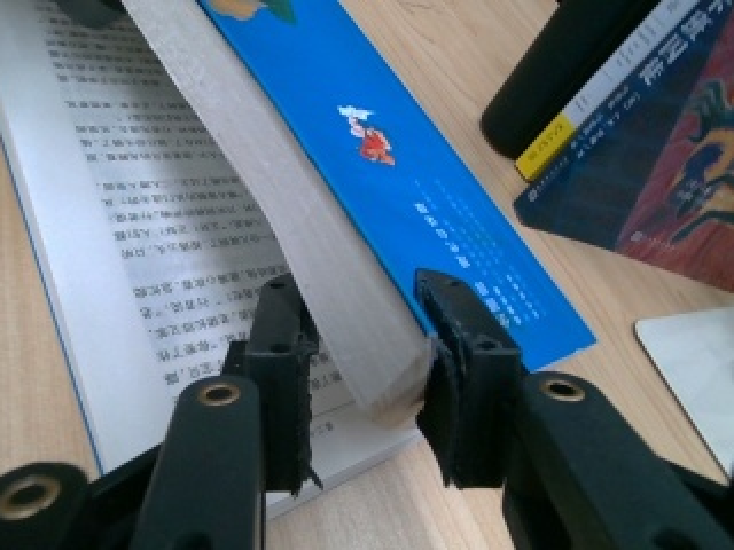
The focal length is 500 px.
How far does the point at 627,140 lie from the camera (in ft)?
0.779

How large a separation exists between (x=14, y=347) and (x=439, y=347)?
0.118 metres

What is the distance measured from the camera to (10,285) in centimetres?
13.7

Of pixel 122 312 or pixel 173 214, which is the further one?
pixel 173 214

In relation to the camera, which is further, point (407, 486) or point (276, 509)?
point (407, 486)

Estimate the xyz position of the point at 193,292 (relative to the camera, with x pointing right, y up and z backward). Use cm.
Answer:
(-5.8, -0.6, -16.2)

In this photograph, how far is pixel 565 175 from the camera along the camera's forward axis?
25.2 centimetres

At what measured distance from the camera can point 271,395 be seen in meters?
0.075

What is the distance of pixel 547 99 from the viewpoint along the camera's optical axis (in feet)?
0.911

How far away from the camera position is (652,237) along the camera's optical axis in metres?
0.293

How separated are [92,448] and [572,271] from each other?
233mm

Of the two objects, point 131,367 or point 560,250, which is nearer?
point 131,367

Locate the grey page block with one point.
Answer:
(294, 207)

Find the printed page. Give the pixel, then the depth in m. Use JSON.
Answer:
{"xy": [134, 195], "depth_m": 0.172}

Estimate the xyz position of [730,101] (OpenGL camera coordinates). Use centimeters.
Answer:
(15.6, 7.5, -23.1)

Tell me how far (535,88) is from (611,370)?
15.2 cm

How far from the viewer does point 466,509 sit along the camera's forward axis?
164mm

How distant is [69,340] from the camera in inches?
5.35

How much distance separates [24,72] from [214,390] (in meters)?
0.185
